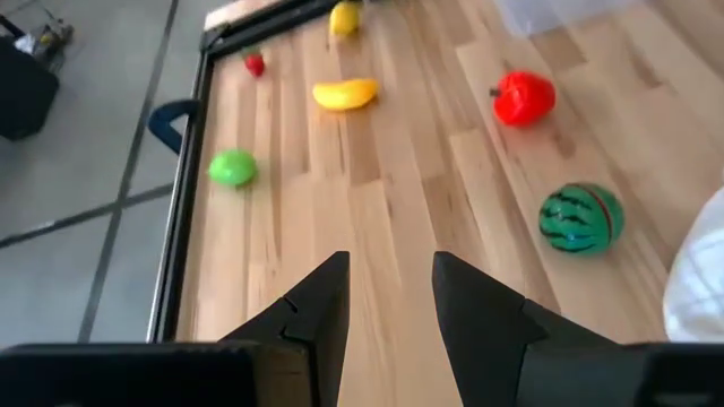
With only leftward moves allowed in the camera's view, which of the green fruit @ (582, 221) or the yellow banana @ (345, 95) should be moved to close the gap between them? The green fruit.
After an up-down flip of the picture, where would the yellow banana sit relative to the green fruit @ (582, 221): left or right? Left.
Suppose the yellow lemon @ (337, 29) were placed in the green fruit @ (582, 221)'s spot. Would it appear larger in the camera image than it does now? Yes.
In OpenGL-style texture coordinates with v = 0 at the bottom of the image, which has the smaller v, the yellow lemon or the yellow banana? The yellow banana.
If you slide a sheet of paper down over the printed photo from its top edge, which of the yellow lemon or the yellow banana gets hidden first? The yellow lemon.
